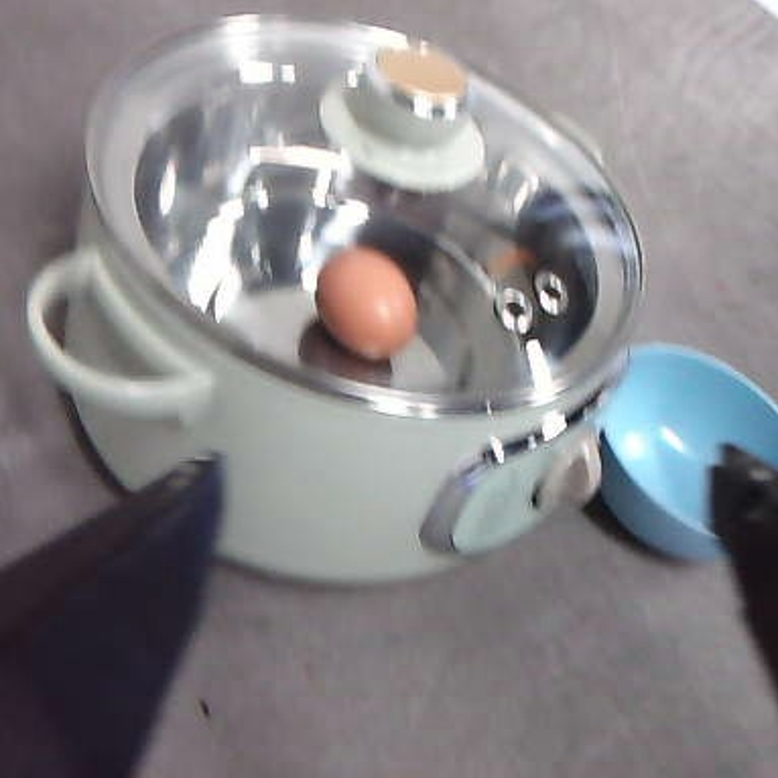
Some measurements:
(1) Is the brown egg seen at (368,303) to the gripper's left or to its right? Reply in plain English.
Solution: In the photo, the brown egg seen at (368,303) is found to the left of the gripper.
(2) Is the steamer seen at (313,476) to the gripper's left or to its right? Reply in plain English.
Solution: In the photo, the steamer seen at (313,476) is found to the left of the gripper.
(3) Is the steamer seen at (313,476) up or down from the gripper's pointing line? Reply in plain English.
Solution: In the tool frame, pointing straight at the steamer seen at (313,476) requires the gripper to move down.
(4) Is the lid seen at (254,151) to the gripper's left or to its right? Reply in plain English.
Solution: In the photo, the lid seen at (254,151) is found to the left of the gripper.
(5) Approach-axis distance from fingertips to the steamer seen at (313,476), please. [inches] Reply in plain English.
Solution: The forward offset of the steamer seen at (313,476) from the gripper's fingertips along the approach axis is 7.0 inches.
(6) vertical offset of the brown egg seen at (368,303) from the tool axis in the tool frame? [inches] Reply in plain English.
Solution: The gripper's vertical error to the brown egg seen at (368,303), expressed in its own frame, is 3.4 inches down.
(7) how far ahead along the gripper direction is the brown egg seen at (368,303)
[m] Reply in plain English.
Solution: The along-axis distance from the fingertips to the brown egg seen at (368,303) works out to 0.294 meters.
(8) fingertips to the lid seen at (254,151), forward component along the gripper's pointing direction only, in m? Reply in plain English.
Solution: Depth-wise, along the approach, the lid seen at (254,151) lies in front of the fingers by 0.340 meters.
